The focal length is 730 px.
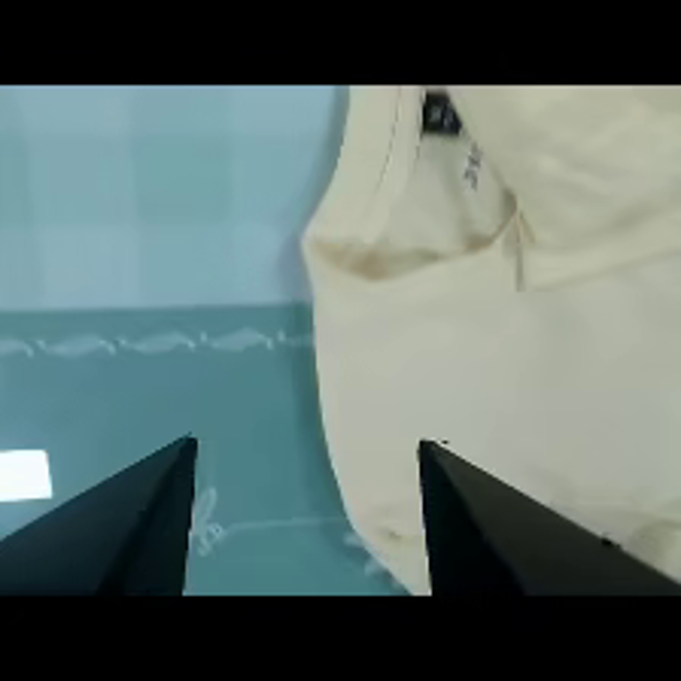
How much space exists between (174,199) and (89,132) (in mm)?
41

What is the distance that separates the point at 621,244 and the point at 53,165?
253 mm

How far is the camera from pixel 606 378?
0.377m

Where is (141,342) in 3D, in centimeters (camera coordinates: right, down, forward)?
(-7.8, -0.5, 32.3)

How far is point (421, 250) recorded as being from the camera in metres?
0.327

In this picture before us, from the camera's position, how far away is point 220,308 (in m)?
0.324

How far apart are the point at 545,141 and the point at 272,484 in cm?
20.7

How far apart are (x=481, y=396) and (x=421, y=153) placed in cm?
12.9

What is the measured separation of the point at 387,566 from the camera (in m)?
0.414

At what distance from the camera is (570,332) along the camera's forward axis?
1.185 ft

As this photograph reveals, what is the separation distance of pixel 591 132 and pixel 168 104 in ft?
0.582

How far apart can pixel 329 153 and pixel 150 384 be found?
5.15 inches

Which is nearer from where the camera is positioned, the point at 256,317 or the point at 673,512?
the point at 256,317

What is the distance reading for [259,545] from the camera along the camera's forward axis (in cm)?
38.7

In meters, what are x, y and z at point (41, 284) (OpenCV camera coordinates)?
(-0.115, -0.028, 0.305)

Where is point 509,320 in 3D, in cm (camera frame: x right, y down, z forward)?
(9.3, -1.5, 35.2)

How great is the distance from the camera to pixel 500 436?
1.257ft

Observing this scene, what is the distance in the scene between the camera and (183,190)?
0.975ft

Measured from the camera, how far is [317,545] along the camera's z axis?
0.401 meters

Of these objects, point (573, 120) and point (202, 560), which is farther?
point (202, 560)

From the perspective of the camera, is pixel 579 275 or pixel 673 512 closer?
pixel 579 275
